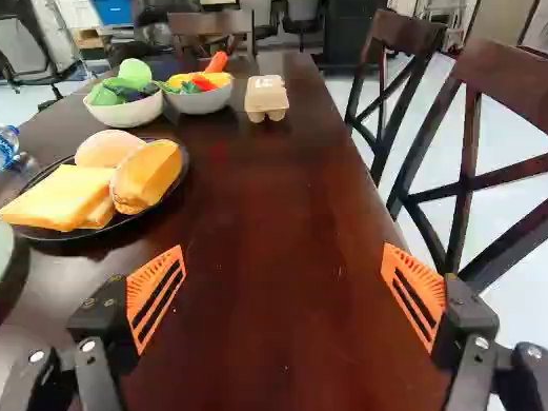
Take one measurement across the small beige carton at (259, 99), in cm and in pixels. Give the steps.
Real size ≈ 9.3 cm
Edges: (244, 99), (287, 99)
Size in pixels = 287 - 244 = 43 px
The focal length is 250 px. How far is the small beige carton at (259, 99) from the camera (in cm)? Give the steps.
Distance = focal length × real size / size in pixels = 250 × 9.3 / 43 = 54.1 cm
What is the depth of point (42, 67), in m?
2.247
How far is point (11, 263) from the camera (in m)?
0.302
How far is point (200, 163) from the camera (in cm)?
45.7
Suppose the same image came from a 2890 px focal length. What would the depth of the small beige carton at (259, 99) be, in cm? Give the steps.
Distance = focal length × real size / size in pixels = 2890 × 9.3 / 43 = 625.0 cm
